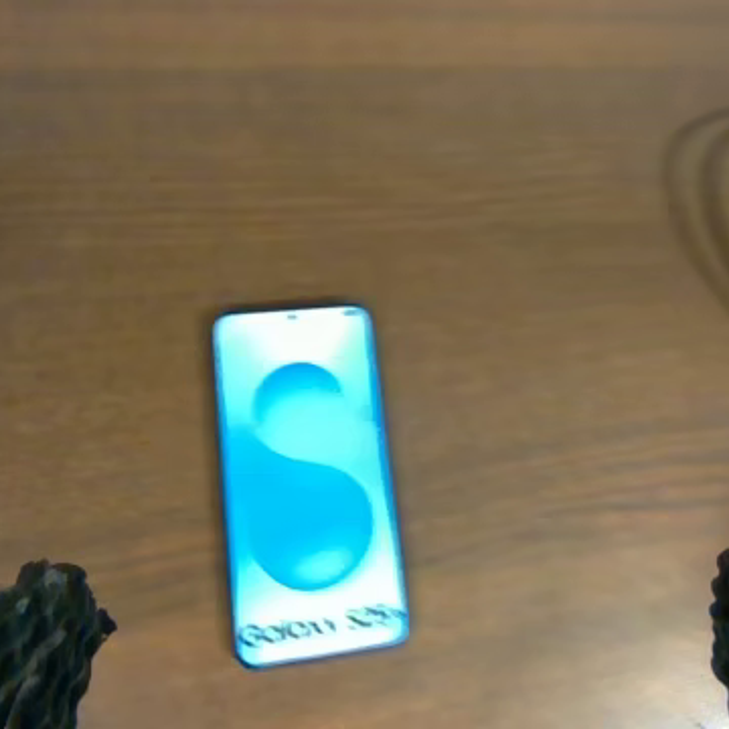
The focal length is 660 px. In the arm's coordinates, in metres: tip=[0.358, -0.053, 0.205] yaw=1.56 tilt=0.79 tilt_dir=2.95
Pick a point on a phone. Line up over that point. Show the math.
Phone: pixel (312, 529)
Spot straight below the gripper: (319, 586)
Error right in the picture ≈ -0.004 m
Error up in the picture ≈ 0.025 m
Picture right, in the arm's axes = (cos(yaw), sin(yaw)) = (cos(1.56), sin(1.56)) = (0.011, 1.000)
Picture up, in the arm's axes = (-sin(yaw), cos(yaw)) = (-1.000, 0.011)
Move = error right × picture right + error up × picture up = -0.004 × (0.011, 1.000) + 0.025 × (-1.000, 0.011) = (-0.025, -0.004) m
New position = tip + move = (0.358, -0.053) + (-0.025, -0.004) = (0.333, -0.057) m
Distance to move = √((-0.025)² + (-0.004)²) = 0.025 m
Lined up to begin with (within 0.02 m)? 0.025 ≥ 0.02, so no
